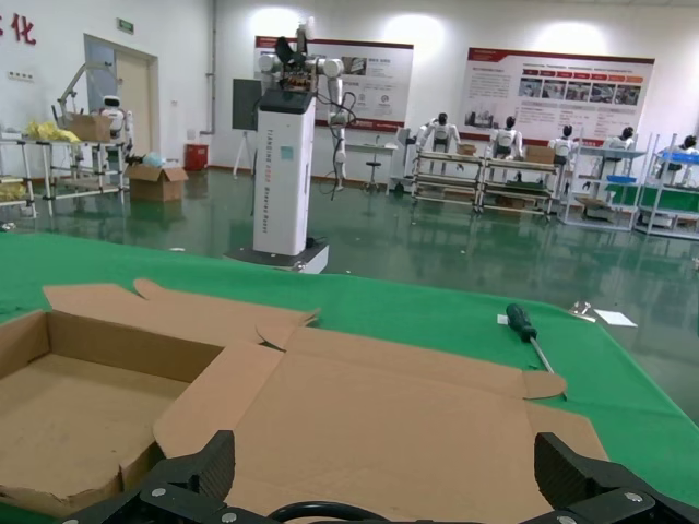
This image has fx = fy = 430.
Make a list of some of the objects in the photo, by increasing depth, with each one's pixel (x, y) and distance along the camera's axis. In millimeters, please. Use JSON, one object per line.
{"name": "open cardboard box", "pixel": [391, 430], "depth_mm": 337}
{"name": "brown cardboard box", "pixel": [85, 382], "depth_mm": 436}
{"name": "green screwdriver", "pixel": [519, 321], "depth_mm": 644}
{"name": "white robot", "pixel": [294, 81], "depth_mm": 2561}
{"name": "yellow plastic bag", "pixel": [48, 130], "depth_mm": 3806}
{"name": "brown cardboard box", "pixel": [91, 128], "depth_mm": 4460}
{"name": "humanoid robot", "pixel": [121, 126], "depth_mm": 4995}
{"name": "brown cardboard box", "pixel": [146, 182], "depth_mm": 5080}
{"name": "green exit sign", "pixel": [123, 25], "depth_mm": 5829}
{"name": "humanoid robot", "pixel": [563, 146], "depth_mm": 5963}
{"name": "metal workbench", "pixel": [573, 211], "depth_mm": 6096}
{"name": "brown cardboard box", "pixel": [534, 154], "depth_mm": 6219}
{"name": "wall poster", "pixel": [546, 92], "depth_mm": 6227}
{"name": "humanoid robot", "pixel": [506, 143], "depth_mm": 6352}
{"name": "humanoid robot", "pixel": [445, 132], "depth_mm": 6389}
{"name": "brown cardboard box", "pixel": [463, 149], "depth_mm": 6415}
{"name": "red box", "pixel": [196, 159], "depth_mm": 7032}

